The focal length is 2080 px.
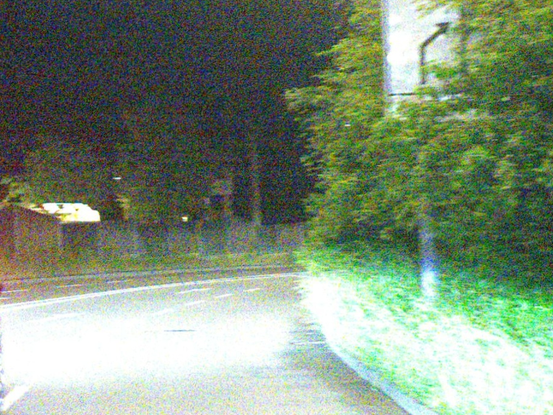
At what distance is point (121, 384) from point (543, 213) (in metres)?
6.14

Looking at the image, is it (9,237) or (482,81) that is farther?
(9,237)

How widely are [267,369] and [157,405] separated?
4837 millimetres

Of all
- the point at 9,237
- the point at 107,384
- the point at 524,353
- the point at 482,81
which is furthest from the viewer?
the point at 9,237

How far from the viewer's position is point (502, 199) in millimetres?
18126

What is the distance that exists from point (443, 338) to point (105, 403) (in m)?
3.31

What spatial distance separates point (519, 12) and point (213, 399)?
14.8ft

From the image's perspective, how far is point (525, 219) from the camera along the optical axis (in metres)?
16.8

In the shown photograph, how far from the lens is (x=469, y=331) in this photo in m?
17.2

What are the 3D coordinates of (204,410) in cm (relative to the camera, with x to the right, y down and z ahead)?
(-63, 176, 1820)

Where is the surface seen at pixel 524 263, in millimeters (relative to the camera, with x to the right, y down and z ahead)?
(2065, 464, 17379)

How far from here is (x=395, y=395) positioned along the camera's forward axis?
63.5ft

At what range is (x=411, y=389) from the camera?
61.6 feet

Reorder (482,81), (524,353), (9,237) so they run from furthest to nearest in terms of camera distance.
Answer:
(9,237) → (482,81) → (524,353)

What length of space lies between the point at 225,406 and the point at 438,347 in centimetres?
198

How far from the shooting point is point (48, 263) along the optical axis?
75.4 metres

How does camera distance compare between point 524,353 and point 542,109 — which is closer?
point 524,353

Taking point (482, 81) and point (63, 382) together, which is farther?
point (63, 382)

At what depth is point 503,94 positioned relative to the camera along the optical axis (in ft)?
58.3

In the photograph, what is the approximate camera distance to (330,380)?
71.8ft

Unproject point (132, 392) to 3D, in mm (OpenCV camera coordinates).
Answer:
(-1405, 1795, 20377)

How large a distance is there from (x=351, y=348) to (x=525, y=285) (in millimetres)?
9900

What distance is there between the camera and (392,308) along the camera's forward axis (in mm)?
21409
